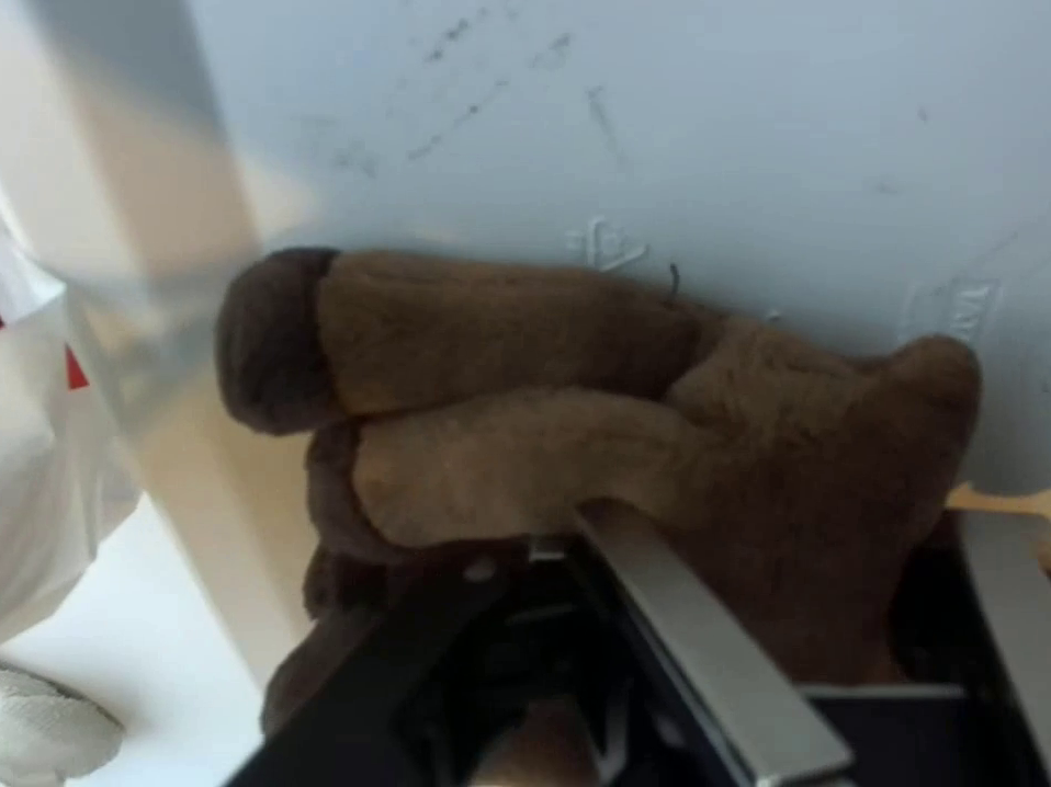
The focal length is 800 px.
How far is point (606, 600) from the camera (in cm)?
11.1
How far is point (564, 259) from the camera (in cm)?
14.4
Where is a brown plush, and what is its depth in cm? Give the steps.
Location: (508, 390)
Endpoints: (310, 448), (948, 488)
Span in the image = √((948 − 310)² + (488 − 448)²) = 639 px
True span ≈ 10.3 cm
Depth = focal length × true span / span in the image = 800 × 10.3 / 639 = 12.9 cm
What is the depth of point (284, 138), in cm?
13.4
